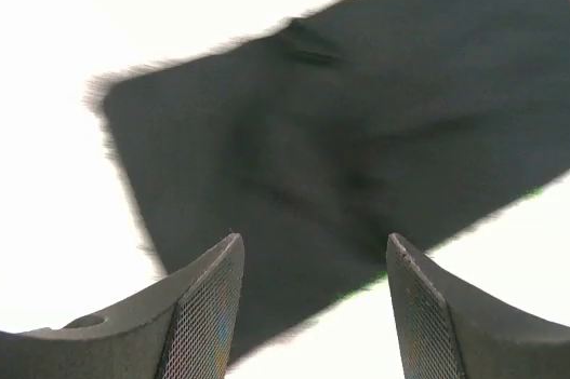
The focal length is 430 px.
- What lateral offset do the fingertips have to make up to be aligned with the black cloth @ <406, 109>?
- Right 6.9 centimeters
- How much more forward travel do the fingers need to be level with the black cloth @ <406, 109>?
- Roughly 18.0 centimeters
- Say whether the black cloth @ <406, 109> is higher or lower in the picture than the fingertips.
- Higher
